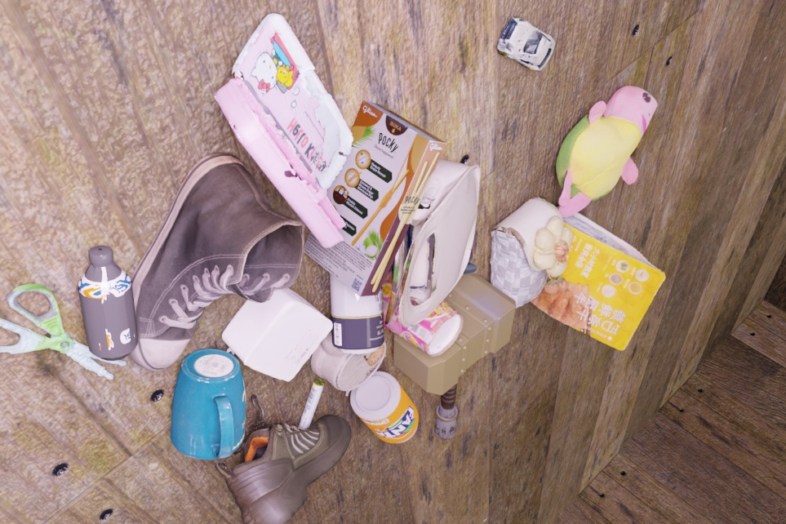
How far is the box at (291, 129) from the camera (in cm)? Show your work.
Opposite edges: (237, 57), (343, 240)
Physical span ≈ 20.1 cm
Apparent span = √((343 - 237)² + (240 - 57)²) = 211 px
Focal length ≈ 750 px
Distance = focal length × physical span / apparent span = 750 × 20.1 / 211 = 71.4 cm
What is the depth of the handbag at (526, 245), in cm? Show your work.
Opposite edges: (491, 284), (562, 217)
Physical span ≈ 15.3 cm
Apparent span = √((562 - 491)² + (284 - 217)²) = 98 px
Distance = focal length × physical span / apparent span = 750 × 15.3 / 98 = 117.1 cm
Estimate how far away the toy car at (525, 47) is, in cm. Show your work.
Opposite edges: (502, 31), (551, 56)
Physical span ≈ 6.9 cm
Apparent span = √((551 - 502)² + (56 - 31)²) = 55 px
Distance = focal length × physical span / apparent span = 750 × 6.9 / 55 = 94.1 cm
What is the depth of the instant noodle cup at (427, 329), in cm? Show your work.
Opposite edges: (386, 326), (462, 326)
Physical span ≈ 10.6 cm
Apparent span = 462 - 386 = 76 px
Distance = focal length × physical span / apparent span = 750 × 10.6 / 76 = 104.6 cm
